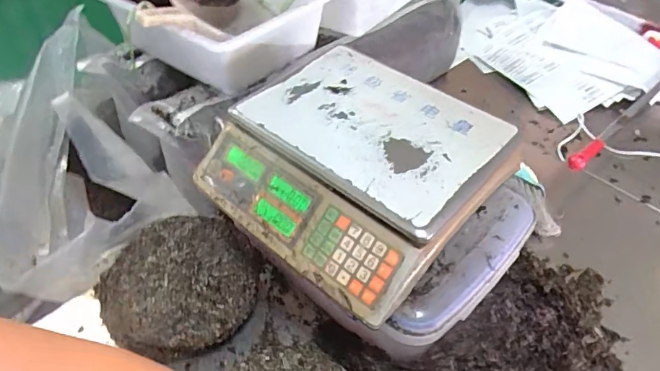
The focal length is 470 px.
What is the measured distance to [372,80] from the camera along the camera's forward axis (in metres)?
0.683

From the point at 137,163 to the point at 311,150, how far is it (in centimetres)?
50.3

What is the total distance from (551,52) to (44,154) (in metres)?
1.193

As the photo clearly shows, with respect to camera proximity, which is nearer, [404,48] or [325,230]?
[325,230]

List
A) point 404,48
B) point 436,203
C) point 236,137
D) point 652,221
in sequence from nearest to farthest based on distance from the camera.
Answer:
point 436,203 < point 236,137 < point 652,221 < point 404,48

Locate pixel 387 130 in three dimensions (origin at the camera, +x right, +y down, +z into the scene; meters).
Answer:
(0.074, -0.071, 0.606)

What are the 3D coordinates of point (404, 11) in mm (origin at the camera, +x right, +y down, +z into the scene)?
(166, -387, 1042)

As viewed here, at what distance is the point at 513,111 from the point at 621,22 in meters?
0.526

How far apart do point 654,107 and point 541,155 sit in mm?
365

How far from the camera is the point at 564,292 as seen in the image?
2.235ft

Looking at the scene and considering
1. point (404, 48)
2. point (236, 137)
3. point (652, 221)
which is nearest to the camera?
point (236, 137)

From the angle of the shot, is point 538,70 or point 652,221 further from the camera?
point 538,70

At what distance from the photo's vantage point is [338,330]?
2.241 ft

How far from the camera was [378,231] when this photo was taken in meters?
0.523

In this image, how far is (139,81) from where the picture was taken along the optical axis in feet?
2.790

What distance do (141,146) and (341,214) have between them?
61.1 centimetres

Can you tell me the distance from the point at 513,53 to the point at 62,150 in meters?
1.108

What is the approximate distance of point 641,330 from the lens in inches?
39.16

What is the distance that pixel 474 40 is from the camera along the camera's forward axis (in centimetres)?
136.3

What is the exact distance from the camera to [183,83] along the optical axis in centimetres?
85.7

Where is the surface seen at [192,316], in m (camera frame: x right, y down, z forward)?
(-0.186, 0.177, 0.631)

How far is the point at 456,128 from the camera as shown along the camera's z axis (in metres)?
0.607

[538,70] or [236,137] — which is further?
[538,70]
